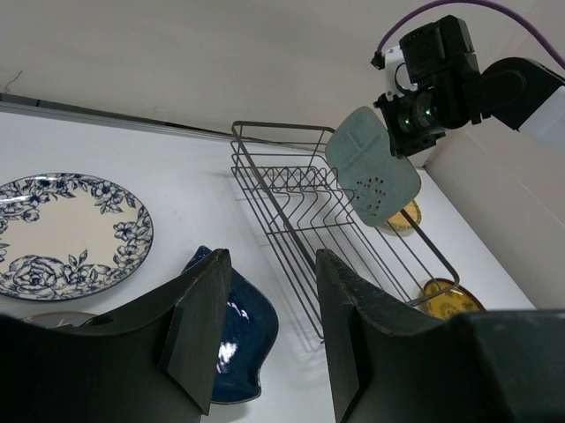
Which vertical edge of the picture, left or right, is nearest to the blue-floral white round plate located at [77, 233]?
Options: right | left
left
Is the blue-floral white round plate located at [77, 233]'s pixel x-coordinate less than half the image width?
Options: yes | no
yes
